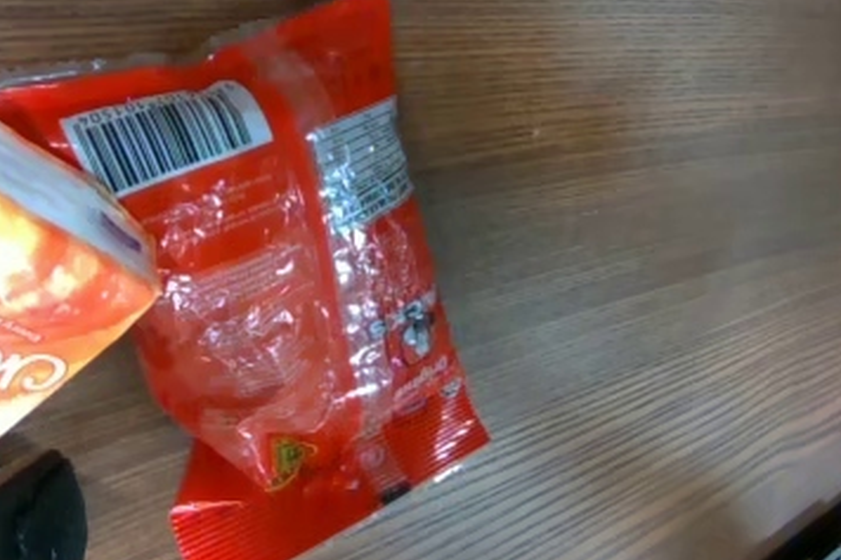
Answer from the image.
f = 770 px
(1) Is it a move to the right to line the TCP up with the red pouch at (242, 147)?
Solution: no
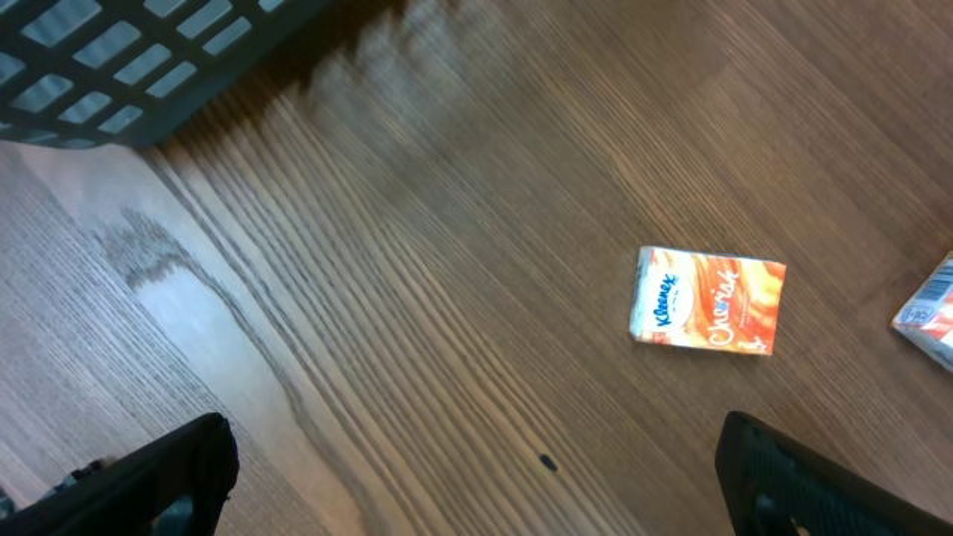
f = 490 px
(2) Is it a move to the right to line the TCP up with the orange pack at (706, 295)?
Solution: yes
